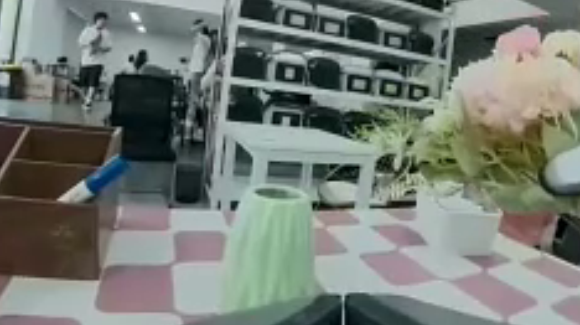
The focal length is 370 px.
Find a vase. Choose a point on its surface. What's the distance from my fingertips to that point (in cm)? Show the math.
Where the fingertips would meet: pixel (365, 287), depth ≈ 11.0 cm
Vase: pixel (271, 244), depth ≈ 18.8 cm
Forward = object depth - fingertip depth = 18.8 - 11.0 = 7.8 cm
Right of the fingertips ≈ -4.4 cm
Down from the fingertips ≈ 1.4 cm
Distance = √(forward² + right² + down²) = √(7.8² + (-4.4)² + 1.4²) = 9.1 cm
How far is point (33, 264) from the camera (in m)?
0.255
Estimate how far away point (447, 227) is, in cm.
46.2
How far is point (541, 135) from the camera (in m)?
0.239
